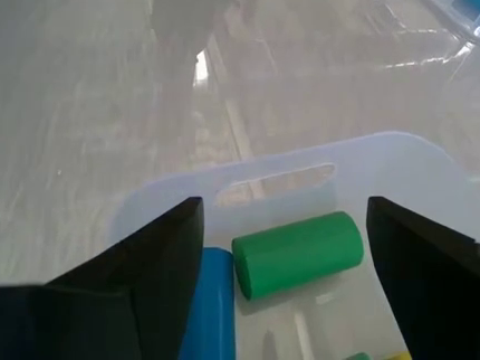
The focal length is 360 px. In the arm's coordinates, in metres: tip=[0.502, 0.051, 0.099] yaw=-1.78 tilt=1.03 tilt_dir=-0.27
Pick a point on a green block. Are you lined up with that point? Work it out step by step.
Green block: pixel (296, 253)
Where the gripper would land if lowered straight down: (255, 297)
Offset right in the picture ≈ 0.019 m
Offset up in the picture ≈ 0.018 m
Picture right, in the arm's axes = (cos(yaw), sin(yaw)) = (cos(-1.78), sin(-1.78)) = (-0.208, -0.978)
Picture up, in the arm's axes = (-sin(yaw), cos(yaw)) = (0.978, -0.208)
Move = offset right × picture right + offset up × picture up = 0.019 × (-0.208, -0.978) + 0.018 × (0.978, -0.208) = (0.014, -0.022) m
New position = tip + move = (0.502, 0.051) + (0.014, -0.022) = (0.516, 0.029) m
Distance to move = √(0.014² + (-0.022)²) = 0.026 m
Lined up (within 0.02 m)? 0.026 ≥ 0.02, so no
